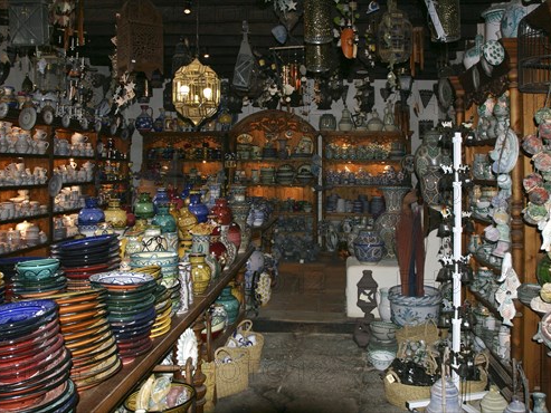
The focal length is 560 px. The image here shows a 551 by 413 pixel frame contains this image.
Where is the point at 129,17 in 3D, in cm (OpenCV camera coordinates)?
(-88, -113, 334)

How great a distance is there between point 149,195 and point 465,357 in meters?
1.94

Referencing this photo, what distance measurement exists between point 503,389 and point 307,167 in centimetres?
536

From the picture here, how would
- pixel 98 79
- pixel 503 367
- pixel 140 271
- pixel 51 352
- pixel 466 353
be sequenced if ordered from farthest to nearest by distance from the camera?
pixel 98 79 → pixel 503 367 → pixel 466 353 → pixel 140 271 → pixel 51 352

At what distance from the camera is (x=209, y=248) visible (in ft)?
10.8

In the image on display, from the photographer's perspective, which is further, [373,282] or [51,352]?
[373,282]

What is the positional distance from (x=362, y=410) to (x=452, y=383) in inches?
28.2

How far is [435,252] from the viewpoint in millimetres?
5305

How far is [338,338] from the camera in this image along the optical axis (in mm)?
5079

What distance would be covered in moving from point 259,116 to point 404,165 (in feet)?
7.87

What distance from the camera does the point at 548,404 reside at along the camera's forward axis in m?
3.00

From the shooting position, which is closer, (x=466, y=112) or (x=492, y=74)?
(x=492, y=74)

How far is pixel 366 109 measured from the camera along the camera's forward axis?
8.37 m

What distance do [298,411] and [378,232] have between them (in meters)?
2.52

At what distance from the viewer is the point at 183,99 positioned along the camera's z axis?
12.8 ft

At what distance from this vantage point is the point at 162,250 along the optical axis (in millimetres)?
2536

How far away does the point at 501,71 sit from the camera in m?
3.50

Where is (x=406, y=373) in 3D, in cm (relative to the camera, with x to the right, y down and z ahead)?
(87, 111, 366)

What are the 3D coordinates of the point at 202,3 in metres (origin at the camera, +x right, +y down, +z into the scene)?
(-0.72, -2.01, 5.52)

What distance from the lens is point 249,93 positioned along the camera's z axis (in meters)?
5.95

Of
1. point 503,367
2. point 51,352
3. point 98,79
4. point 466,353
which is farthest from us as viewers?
point 98,79

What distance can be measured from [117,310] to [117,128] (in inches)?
261

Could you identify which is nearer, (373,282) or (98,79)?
(373,282)
